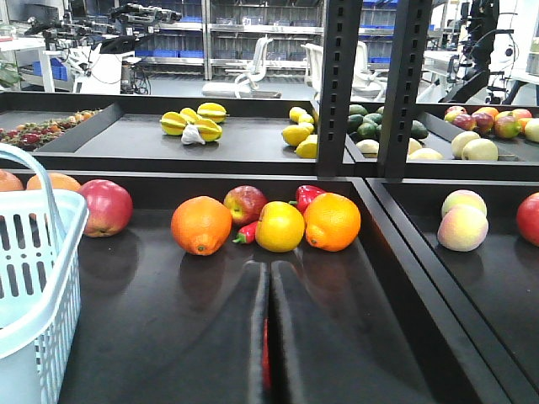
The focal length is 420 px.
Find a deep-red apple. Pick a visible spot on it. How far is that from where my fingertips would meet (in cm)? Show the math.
Where the fingertips would meet: pixel (268, 293), depth ~ 12.0 cm
Deep-red apple: pixel (109, 202), depth ~ 68.9 cm
Forward = object depth - fingertip depth = 68.9 - 12.0 = 56.9 cm
Right of the fingertips ~ -26.1 cm
Down from the fingertips ~ -0.9 cm
Distance = sqrt(forward**2 + right**2 + down**2) = sqrt(56.9**2 + (-26.1)**2 + (-0.9)**2) = 62.6 cm
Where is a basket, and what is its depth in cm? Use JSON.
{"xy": [40, 222], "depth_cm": 51.1}
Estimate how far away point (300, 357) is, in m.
0.072
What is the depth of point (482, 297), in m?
0.595
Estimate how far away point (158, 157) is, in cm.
91.1
